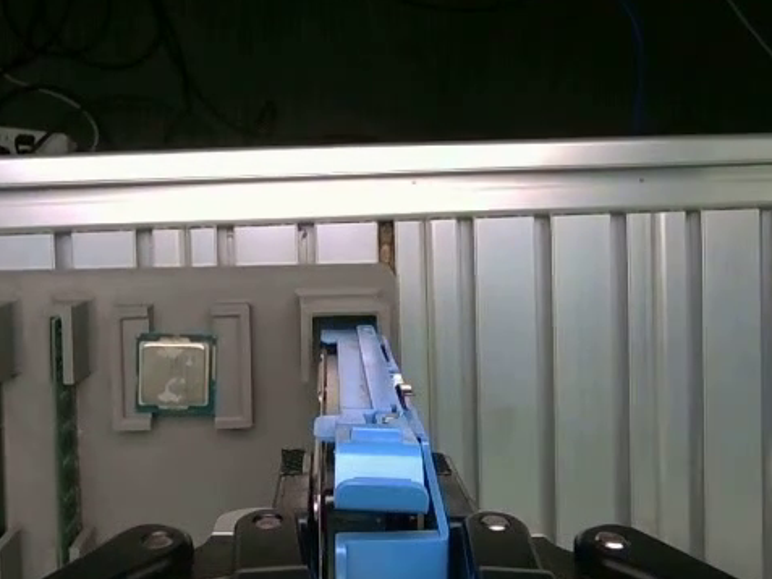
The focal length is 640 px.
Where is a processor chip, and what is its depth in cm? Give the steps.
Position in the image: (173, 364)
Edges: (174, 411), (176, 335)
Apparent size = √((176 - 174)² + (411 - 335)²) = 76 px
True size ≈ 3.6 cm
Distance from the camera = focal length × true size / apparent size = 640 × 3.6 / 76 = 30.3 cm
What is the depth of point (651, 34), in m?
1.173
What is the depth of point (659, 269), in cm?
33.0
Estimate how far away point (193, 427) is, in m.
0.310
